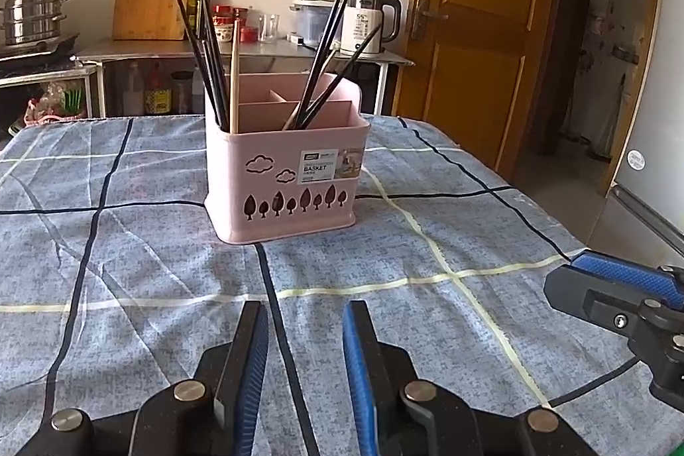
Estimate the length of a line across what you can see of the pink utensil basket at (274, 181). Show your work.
True size ≈ 17.3 cm
Edge pixels: (286, 236), (287, 73)
Apparent size = sqrt((287 - 286)^2 + (236 - 73)^2) = 163 px
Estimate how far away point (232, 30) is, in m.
1.504
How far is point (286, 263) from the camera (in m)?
0.357
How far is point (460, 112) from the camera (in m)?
1.713
